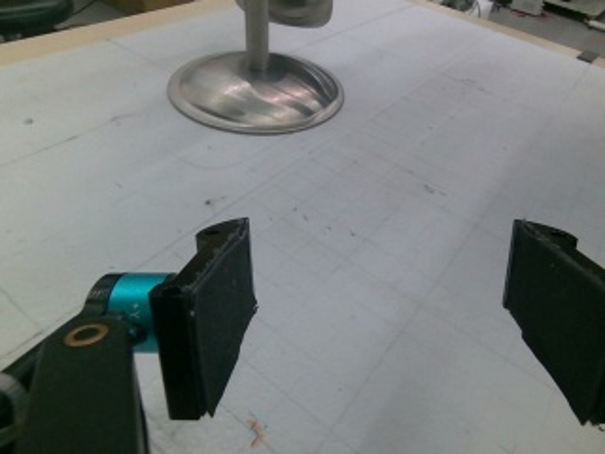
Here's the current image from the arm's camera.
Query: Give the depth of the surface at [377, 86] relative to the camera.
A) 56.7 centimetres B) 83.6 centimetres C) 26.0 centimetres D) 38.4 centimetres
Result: D) 38.4 centimetres
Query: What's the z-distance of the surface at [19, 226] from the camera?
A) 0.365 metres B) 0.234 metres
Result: B) 0.234 metres
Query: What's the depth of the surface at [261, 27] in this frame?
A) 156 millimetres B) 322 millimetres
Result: B) 322 millimetres
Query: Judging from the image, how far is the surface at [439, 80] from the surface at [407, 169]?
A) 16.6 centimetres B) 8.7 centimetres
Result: A) 16.6 centimetres
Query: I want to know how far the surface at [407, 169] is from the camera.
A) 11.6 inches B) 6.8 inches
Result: A) 11.6 inches
